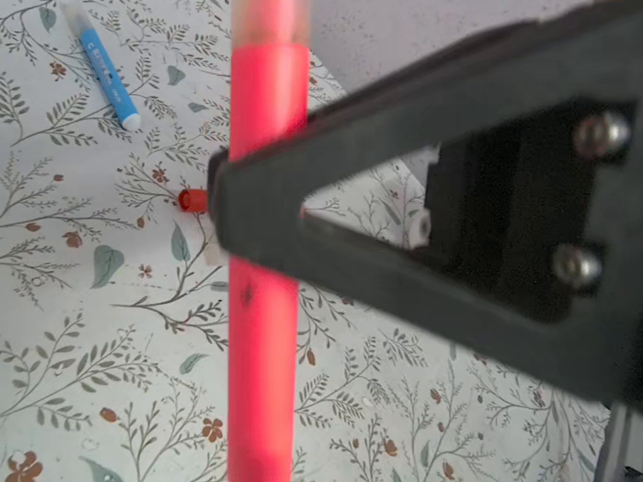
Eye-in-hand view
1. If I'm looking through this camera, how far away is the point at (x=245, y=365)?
0.105 m
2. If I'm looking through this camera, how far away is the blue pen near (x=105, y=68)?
0.364 m
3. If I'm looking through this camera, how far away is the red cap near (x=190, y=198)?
0.348 m
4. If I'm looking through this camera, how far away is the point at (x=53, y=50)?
0.353 m
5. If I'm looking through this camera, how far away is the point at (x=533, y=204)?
0.102 m
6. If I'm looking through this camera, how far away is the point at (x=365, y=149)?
0.092 m
